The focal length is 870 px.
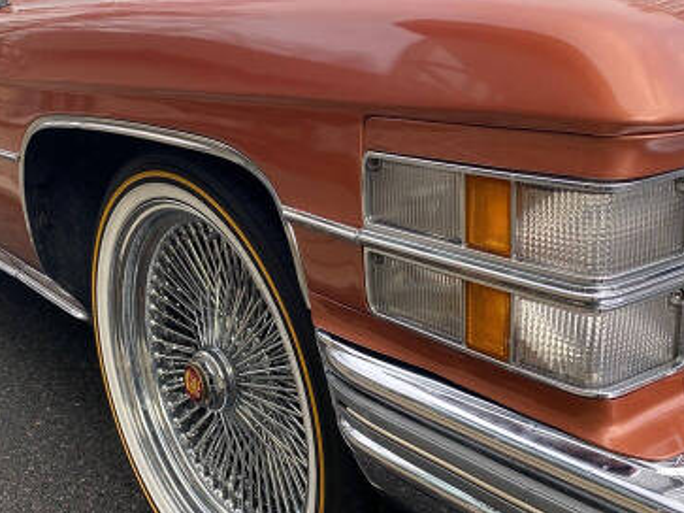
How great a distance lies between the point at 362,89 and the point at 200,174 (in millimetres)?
495

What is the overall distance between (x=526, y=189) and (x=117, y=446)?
1.80 meters

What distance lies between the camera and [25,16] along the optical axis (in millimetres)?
1847

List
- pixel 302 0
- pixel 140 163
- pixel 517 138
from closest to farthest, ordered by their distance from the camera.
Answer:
pixel 517 138 < pixel 302 0 < pixel 140 163

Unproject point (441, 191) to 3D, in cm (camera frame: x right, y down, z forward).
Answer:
(12, -8, 105)

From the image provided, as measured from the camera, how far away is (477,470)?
1.09 meters

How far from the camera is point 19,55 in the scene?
182 cm

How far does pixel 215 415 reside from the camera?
1911mm

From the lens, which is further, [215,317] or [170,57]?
[215,317]

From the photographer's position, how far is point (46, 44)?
5.60ft

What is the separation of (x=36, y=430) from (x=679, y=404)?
6.60 feet

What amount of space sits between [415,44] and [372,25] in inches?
3.5

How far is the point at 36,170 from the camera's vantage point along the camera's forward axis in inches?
78.2

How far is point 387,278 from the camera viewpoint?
45.8 inches

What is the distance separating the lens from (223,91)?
1.29m

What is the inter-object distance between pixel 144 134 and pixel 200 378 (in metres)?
0.57

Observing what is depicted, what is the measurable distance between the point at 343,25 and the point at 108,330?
117 centimetres

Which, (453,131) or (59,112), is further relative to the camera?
(59,112)

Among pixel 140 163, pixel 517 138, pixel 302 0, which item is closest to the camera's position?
pixel 517 138

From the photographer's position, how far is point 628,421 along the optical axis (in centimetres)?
101

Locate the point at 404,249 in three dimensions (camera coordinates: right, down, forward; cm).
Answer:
(8, -1, 111)

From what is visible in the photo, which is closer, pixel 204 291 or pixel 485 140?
pixel 485 140

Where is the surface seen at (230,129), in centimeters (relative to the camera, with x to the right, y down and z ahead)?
(-17, -19, 132)
